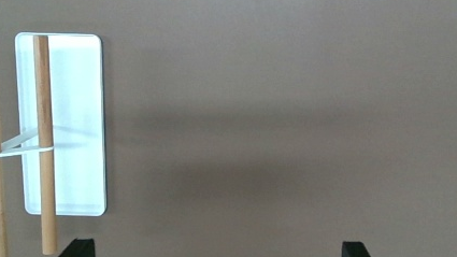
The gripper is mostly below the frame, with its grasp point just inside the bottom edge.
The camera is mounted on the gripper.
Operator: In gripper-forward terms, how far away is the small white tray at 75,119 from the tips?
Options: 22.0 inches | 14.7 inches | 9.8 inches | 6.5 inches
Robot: 14.7 inches
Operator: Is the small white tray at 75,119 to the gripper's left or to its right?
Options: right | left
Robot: left
